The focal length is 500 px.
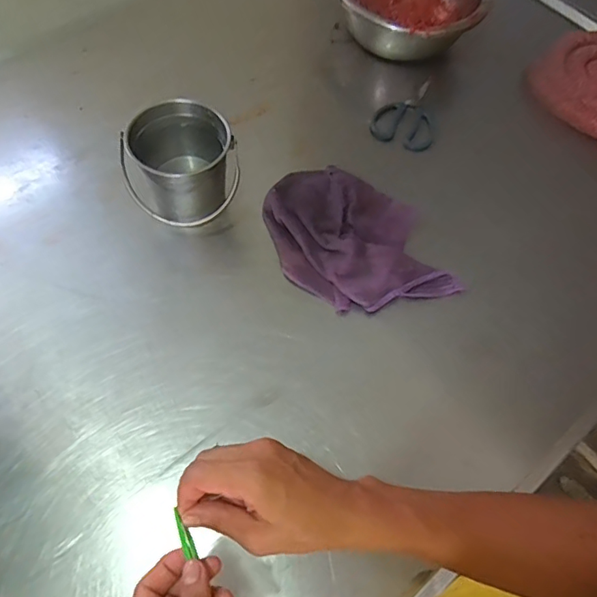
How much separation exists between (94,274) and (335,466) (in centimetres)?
41.9

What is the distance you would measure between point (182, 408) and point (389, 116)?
0.602 metres

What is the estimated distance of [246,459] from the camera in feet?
1.187

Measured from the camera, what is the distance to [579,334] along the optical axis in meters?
1.584

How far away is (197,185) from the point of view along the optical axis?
694mm

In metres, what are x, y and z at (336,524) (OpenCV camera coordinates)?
(0.027, 0.162, 0.356)

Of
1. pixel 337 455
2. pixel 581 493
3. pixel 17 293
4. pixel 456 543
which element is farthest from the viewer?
pixel 581 493

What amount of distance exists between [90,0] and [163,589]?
5.823 ft

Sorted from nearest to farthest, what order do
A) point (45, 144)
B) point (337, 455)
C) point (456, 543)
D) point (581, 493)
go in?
point (456, 543), point (337, 455), point (45, 144), point (581, 493)

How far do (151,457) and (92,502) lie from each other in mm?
78

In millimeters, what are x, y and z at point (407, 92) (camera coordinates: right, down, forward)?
(214, -407, 980)

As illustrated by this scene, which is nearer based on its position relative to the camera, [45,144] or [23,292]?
[23,292]

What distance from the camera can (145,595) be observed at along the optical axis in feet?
1.188

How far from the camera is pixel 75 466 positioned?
0.581 meters

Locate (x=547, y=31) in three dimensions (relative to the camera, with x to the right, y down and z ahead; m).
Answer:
(0.495, -0.531, 0.989)

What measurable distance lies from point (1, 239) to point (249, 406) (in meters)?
0.434

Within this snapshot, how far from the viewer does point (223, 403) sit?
62.9 centimetres

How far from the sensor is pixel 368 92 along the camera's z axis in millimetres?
1030

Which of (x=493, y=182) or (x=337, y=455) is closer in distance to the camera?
(x=337, y=455)

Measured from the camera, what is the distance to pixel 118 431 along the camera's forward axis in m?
0.600

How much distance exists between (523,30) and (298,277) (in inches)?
30.05

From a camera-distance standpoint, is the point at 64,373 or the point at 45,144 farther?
the point at 45,144

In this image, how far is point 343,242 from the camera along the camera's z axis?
72.0 centimetres
